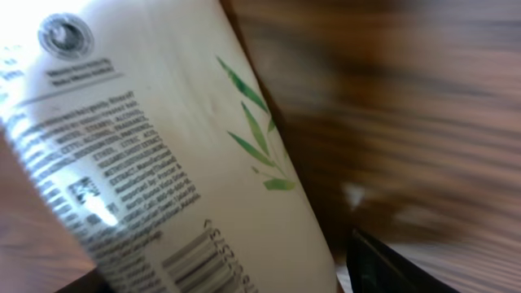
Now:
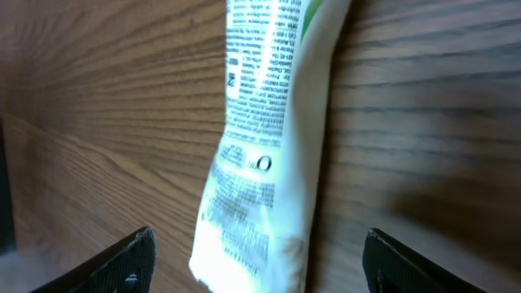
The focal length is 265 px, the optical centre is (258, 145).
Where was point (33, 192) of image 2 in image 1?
out of view
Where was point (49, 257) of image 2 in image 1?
[19, 259]
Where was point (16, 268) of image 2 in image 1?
out of view
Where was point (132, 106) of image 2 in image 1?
out of view
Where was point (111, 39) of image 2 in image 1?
out of view
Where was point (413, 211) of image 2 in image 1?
moved
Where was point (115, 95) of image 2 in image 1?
out of view
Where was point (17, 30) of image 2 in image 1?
out of view
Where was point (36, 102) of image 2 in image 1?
out of view
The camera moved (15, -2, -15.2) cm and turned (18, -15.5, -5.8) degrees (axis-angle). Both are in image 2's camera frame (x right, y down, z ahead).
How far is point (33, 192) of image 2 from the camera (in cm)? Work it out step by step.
Match in image 1: out of view, so can't triangulate
Depth ~ 36.0 cm
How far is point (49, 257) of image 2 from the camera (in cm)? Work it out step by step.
Match in image 1: (19, 259)
Lens distortion: small
Without the rotation = (19, 259) rotated by (-18, 15.5, 5.8) degrees = (85, 317)
Disparity in y = 317 - 257 = 60 px
Pixels from centre = 317 - 145 = 172 px
Depth = (focal length * move down - pixels from centre * move ahead) / disparity = (265 * (-2) - 172 * (-15.2)) / 60 = (-530 - (-2614.4)) / 60 = 2084.4 / 60 = 34.7 cm
